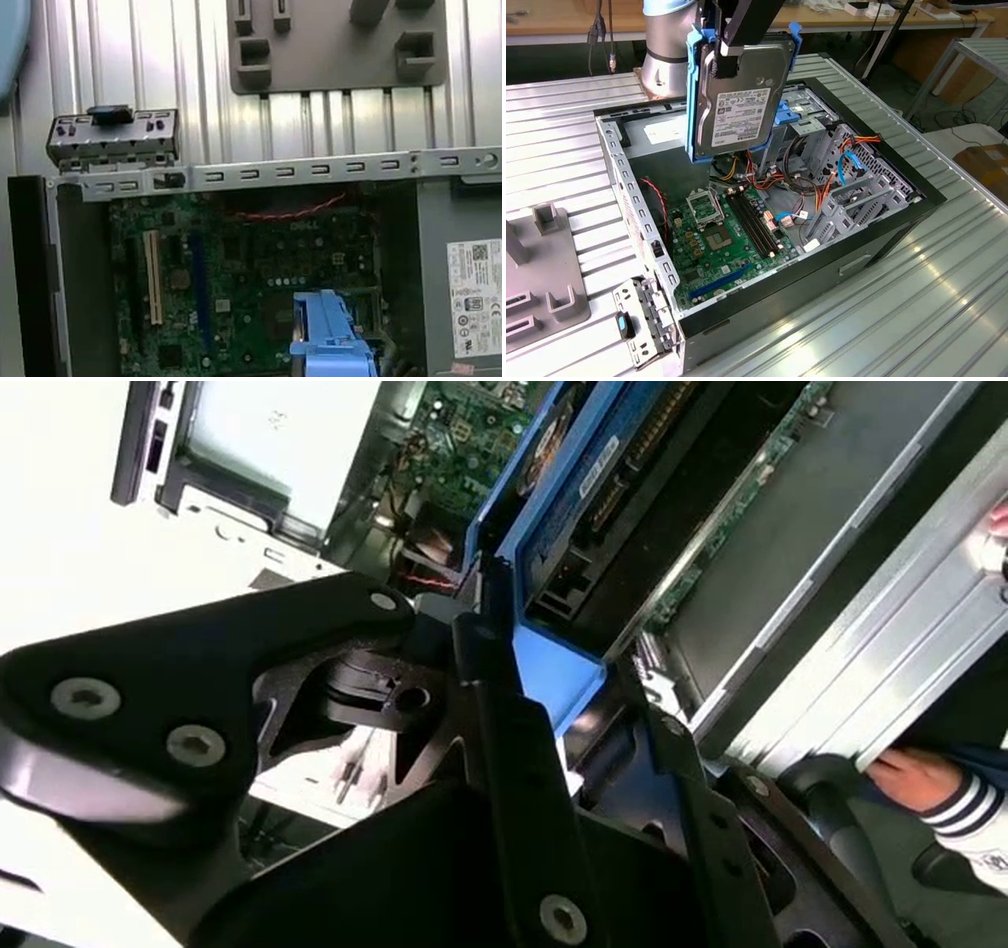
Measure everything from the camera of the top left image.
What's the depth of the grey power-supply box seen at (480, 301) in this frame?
Approximately 31.4 centimeters
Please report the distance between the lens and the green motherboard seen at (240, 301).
Approximately 46.5 centimeters
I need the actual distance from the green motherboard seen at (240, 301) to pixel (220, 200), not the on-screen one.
Approximately 9.6 centimeters
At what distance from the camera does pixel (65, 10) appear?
Approximately 51.1 centimeters
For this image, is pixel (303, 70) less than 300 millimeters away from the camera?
No
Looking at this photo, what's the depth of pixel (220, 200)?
Approximately 47.1 centimeters
